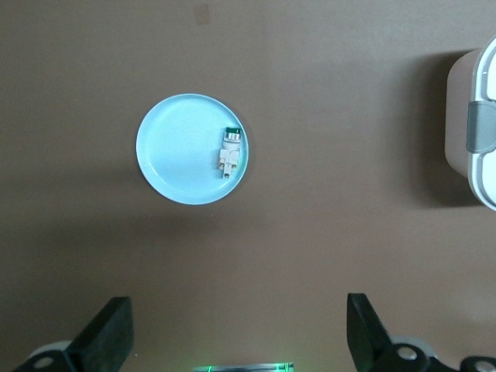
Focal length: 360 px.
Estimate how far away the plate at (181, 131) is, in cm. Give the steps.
Real size ≈ 18.5 cm
Edge pixels: (136, 149), (248, 149)
Size in pixels = 248 − 136 = 112 px
Depth = focal length × real size ÷ size in pixels = 360 × 18.5 ÷ 112 = 59.5 cm
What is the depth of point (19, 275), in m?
0.67
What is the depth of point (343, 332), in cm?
68.2
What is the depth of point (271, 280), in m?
0.66
